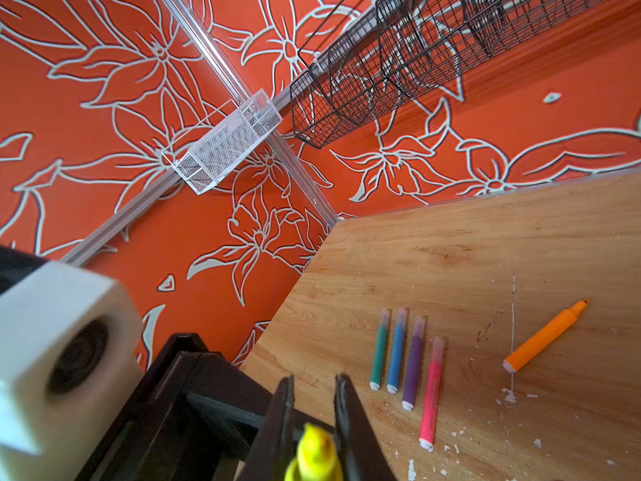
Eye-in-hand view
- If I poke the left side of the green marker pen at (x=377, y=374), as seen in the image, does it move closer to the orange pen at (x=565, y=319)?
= yes
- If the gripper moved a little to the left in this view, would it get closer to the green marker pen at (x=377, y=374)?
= no
